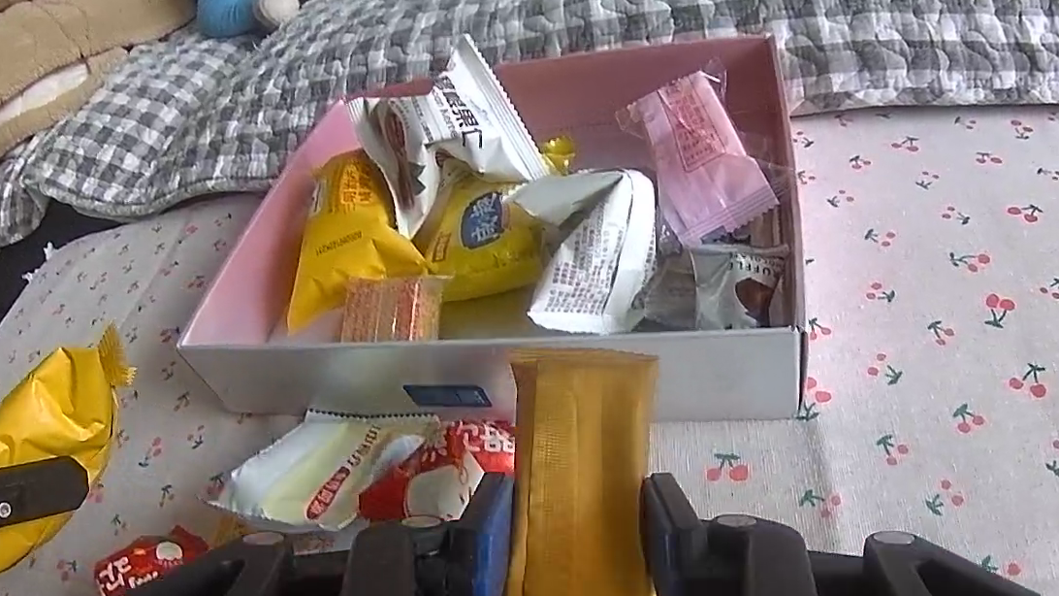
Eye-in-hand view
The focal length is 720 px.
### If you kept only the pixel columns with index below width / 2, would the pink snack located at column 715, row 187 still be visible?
no

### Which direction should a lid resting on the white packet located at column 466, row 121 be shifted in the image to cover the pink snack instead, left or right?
right

